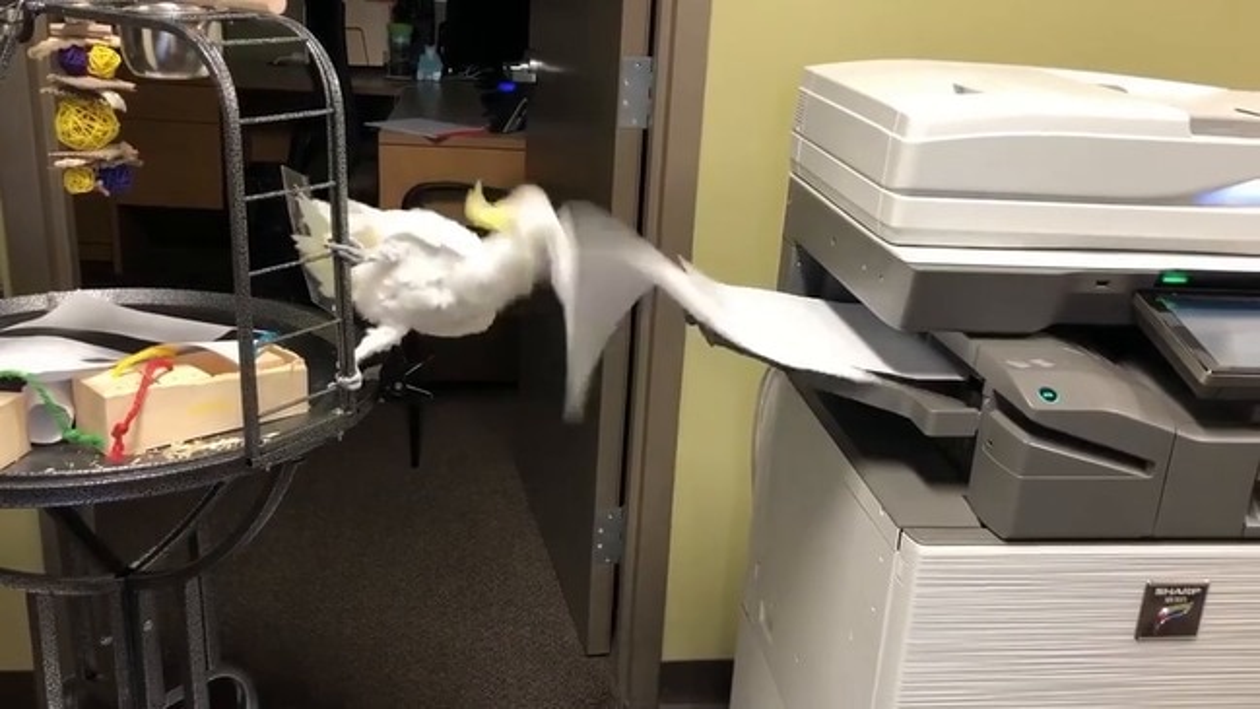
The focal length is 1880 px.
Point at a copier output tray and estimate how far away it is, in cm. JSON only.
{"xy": [892, 393], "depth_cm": 212.7}
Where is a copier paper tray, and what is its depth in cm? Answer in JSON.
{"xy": [895, 371], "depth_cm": 214.7}
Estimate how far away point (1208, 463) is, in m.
2.025
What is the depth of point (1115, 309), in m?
2.097
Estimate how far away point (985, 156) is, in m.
2.052
